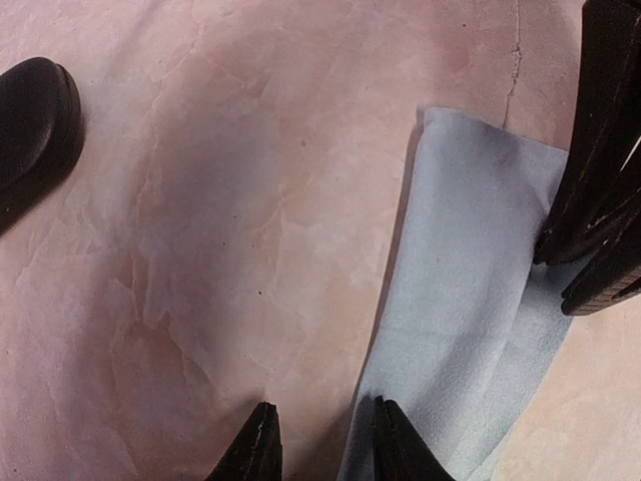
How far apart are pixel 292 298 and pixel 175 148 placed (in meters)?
0.068

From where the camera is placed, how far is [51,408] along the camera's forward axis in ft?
0.326

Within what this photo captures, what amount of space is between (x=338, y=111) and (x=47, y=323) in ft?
0.449

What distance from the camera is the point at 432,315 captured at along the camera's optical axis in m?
0.102

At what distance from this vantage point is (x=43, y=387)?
0.332ft

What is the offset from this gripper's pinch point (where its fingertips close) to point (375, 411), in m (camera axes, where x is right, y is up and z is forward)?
(0.015, 0.000, 0.002)

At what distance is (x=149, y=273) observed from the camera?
0.109 m

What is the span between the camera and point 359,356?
101 mm

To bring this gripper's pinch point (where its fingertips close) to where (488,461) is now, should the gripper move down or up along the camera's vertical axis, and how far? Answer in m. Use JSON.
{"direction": "down", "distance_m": 0.021}

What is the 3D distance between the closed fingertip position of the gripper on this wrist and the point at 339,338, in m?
0.024

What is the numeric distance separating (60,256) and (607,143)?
0.571ft

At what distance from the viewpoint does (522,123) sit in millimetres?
115

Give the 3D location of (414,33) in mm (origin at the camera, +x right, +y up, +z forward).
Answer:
(38, 85, 125)

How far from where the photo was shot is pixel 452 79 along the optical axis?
12.0 cm

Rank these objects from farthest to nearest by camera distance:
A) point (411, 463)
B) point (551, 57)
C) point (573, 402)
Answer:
point (551, 57) → point (573, 402) → point (411, 463)

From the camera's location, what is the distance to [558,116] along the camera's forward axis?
0.115 meters

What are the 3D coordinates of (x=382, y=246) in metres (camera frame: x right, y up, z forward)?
(0.018, -0.001, 0.107)

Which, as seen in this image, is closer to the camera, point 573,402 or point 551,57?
point 573,402

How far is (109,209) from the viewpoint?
0.115 m

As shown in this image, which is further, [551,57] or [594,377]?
[551,57]

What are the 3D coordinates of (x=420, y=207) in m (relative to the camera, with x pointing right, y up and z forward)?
(0.031, 0.011, 0.109)

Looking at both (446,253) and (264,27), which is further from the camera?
(264,27)

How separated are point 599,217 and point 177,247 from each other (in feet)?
0.396

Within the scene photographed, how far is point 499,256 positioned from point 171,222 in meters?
0.108

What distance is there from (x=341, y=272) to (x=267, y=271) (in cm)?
2.2

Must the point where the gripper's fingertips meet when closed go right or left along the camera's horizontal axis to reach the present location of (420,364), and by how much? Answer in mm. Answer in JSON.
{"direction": "right", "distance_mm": 28}

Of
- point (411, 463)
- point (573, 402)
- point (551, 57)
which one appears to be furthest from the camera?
point (551, 57)
